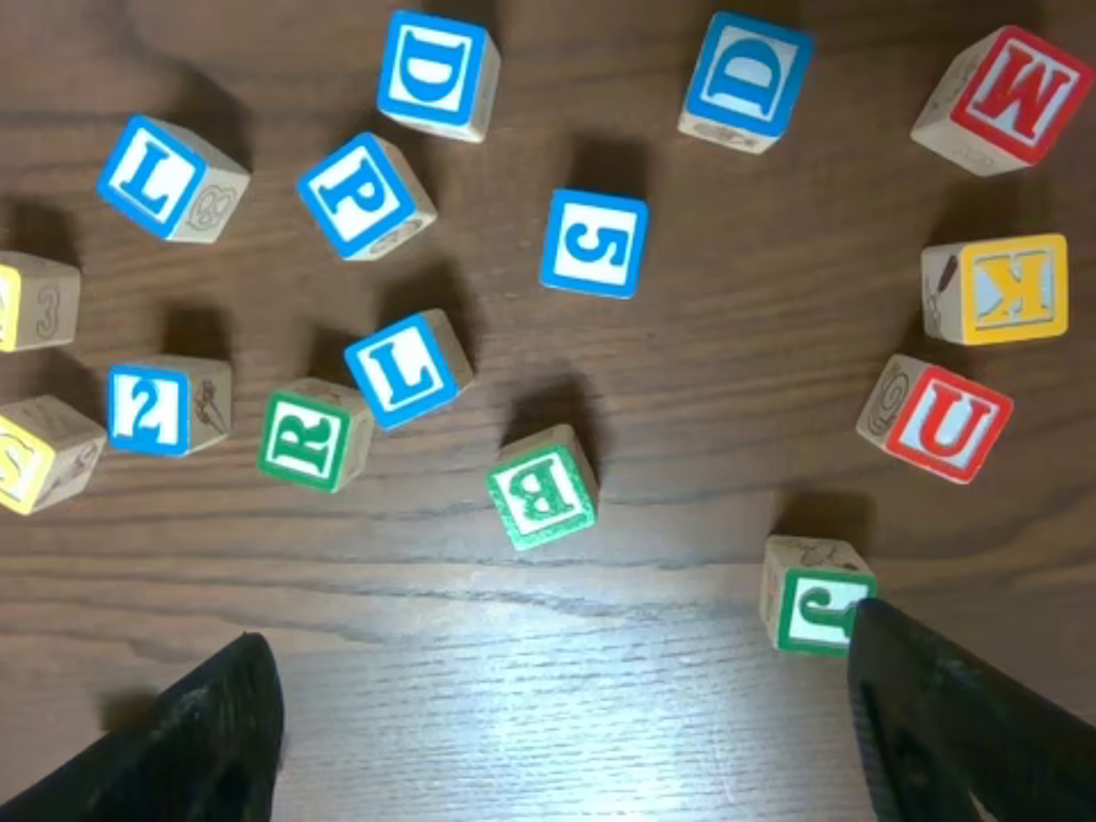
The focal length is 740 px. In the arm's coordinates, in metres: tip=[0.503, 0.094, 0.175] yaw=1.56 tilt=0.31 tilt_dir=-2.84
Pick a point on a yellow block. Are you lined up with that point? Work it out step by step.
Yellow block: at (1017, 270)
Spot straight below the gripper: (590, 438)
Gap right in the picture ≈ 0.127 m
Gap up in the picture ≈ 0.059 m
Picture right, in the arm's axes = (cos(yaw), sin(yaw)) = (cos(1.56), sin(1.56)) = (0.011, 1.000)
Picture up, in the arm's axes = (-sin(yaw), cos(yaw)) = (-1.000, 0.011)
Move = gap right × picture right + gap up × picture up = 0.127 × (0.011, 1.000) + 0.059 × (-1.000, 0.011) = (-0.058, 0.128) m
New position = tip + move = (0.503, 0.094) + (-0.058, 0.128) = (0.445, 0.222) m
Length of the move = √((-0.058)² + 0.128²) = 0.141 m
Lined up (within 0.02 m)? 0.141 ≥ 0.02, so no
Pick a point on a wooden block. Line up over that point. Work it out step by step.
Wooden block: at (818, 581)
Spot straight below the gripper: (590, 438)
Gap right in the picture ≈ 0.076 m
Gap up in the picture ≈ -0.041 m
Picture right, in the arm's axes = (cos(yaw), sin(yaw)) = (cos(1.56), sin(1.56)) = (0.011, 1.000)
Picture up, in the arm's axes = (-sin(yaw), cos(yaw)) = (-1.000, 0.011)
Move = gap right × picture right + gap up × picture up = 0.076 × (0.011, 1.000) + (-0.041) × (-1.000, 0.011) = (0.042, 0.076) m
New position = tip + move = (0.503, 0.094) + (0.042, 0.076) = (0.545, 0.170) m
Length of the move = √(0.042² + 0.076²) = 0.087 m
Lined up already (within 0.02 m)? 0.087 ≥ 0.02, so no
